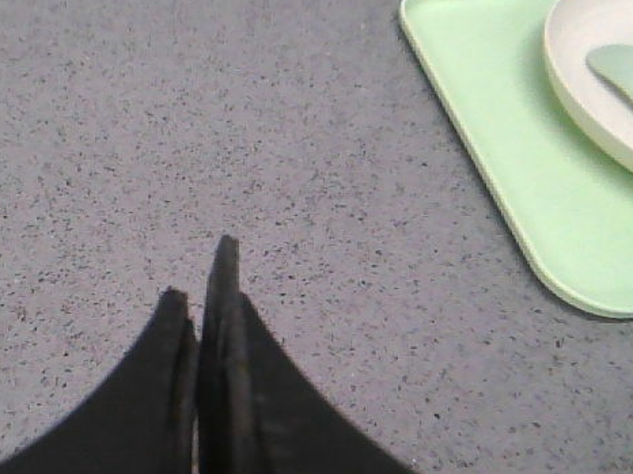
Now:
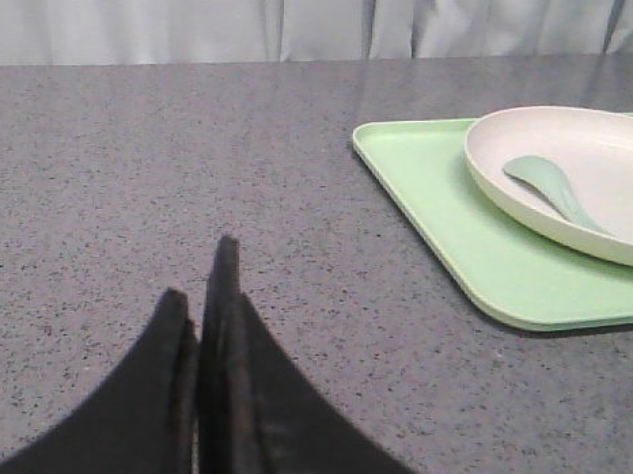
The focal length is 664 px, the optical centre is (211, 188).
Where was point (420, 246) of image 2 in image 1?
[474, 180]
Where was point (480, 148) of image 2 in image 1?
[562, 33]
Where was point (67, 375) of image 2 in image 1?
[44, 380]
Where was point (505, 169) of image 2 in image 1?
[589, 60]
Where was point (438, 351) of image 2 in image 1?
[487, 342]
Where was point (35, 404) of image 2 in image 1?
[8, 422]
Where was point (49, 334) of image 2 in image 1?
[23, 320]
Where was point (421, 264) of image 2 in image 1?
[474, 207]
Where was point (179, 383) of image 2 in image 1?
on the gripper
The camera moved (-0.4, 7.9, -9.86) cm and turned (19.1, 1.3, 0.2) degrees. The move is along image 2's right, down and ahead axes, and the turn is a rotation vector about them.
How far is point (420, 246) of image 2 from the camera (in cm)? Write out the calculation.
Same point in image 1: (474, 180)
Lens distortion: small
With the camera's turn undone = (474, 180) rotated by (-19.1, -1.3, -0.2) degrees = (470, 407)
Parallax in y = 407 - 246 = 161 px
Pixels from centre = 407 - 188 = 219 px
Depth = (focal length · move down - pixels from centre · move ahead) / parallax = (664 · 7.9 - 219 · (-9.86)) / 161 = (5245.6 - (-2159.34)) / 161 = 7404.94 / 161 = 46.0 cm
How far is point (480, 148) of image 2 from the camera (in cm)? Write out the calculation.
Same point in image 1: (562, 33)
Lens distortion: small
With the camera's turn undone = (562, 33) rotated by (-19.1, -1.3, -0.2) degrees = (536, 257)
Parallax in y = 257 - 148 = 109 px
Pixels from centre = 257 - 188 = 69 px
Depth = (focal length · move down - pixels from centre · move ahead) / parallax = (664 · 7.9 - 69 · (-9.86)) / 109 = (5245.6 - (-680.34)) / 109 = 5925.94 / 109 = 54.4 cm
